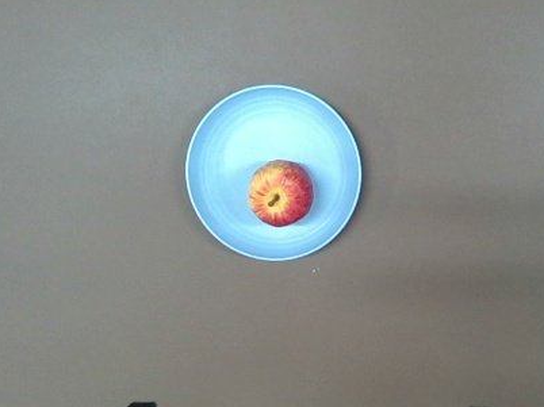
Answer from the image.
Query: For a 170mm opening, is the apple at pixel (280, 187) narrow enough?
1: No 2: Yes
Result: 2
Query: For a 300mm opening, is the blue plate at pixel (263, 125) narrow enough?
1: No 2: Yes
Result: 2
